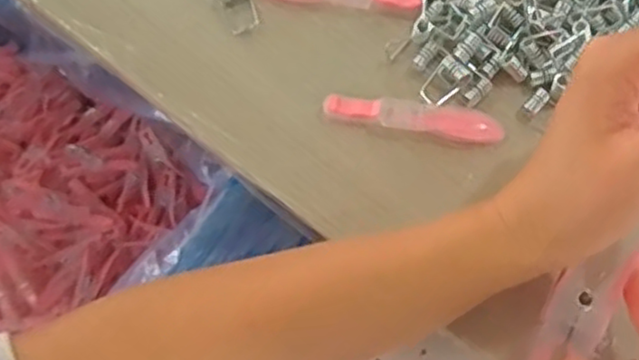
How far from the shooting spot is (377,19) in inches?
12.89

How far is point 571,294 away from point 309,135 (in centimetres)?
13.4

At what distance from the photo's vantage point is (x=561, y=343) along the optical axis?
25.3cm

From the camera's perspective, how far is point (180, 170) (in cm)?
90.1

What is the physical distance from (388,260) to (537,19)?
0.14 m

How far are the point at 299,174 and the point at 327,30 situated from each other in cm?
7.1

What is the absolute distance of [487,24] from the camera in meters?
0.31

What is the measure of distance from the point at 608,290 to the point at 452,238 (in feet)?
0.22

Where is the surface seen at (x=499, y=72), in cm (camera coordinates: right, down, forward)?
(8.4, -4.9, 30.8)

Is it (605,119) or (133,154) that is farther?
(133,154)

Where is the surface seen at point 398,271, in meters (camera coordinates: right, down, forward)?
(0.030, 0.033, 0.249)

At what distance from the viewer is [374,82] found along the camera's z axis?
1.048 ft

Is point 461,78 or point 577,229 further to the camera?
point 461,78

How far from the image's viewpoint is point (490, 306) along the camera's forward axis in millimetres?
281

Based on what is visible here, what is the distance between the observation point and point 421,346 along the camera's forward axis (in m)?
0.32

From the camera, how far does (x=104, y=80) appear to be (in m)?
0.79

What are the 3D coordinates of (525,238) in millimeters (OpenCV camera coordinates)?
(74, 21, 235)

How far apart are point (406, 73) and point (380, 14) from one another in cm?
3.3

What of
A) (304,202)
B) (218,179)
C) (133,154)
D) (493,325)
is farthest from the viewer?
(133,154)

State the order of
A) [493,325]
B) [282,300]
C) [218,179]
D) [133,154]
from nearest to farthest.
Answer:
[282,300] < [493,325] < [218,179] < [133,154]

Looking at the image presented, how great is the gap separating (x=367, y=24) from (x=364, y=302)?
0.462ft

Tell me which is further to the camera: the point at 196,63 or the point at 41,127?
the point at 41,127

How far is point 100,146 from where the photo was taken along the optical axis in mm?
913
